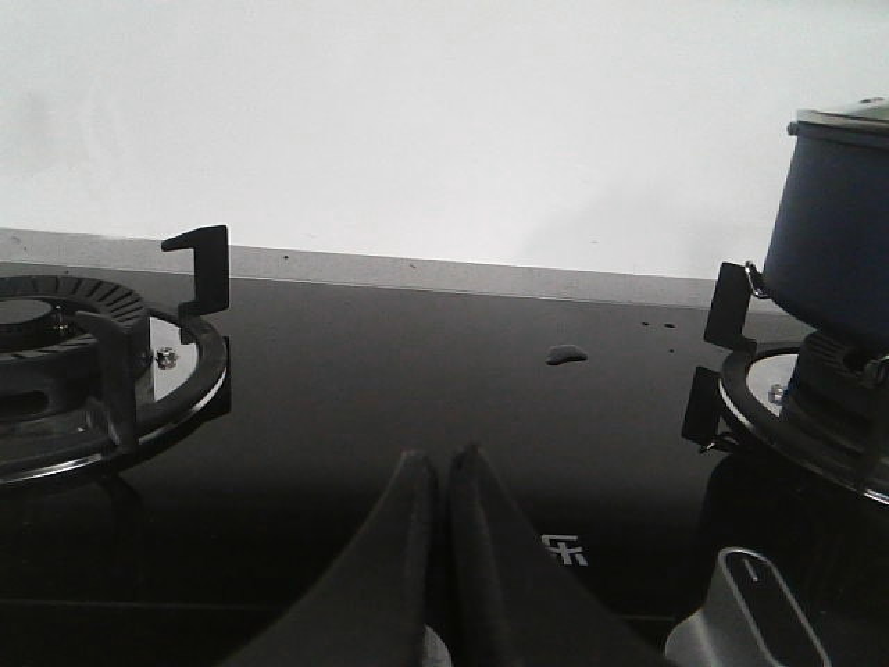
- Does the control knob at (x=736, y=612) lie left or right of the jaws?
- right
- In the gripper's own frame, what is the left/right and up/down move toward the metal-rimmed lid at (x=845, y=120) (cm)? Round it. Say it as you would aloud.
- right by seventeen centimetres, up by four centimetres
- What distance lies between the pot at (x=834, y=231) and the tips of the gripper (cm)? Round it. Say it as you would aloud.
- twenty-five centimetres
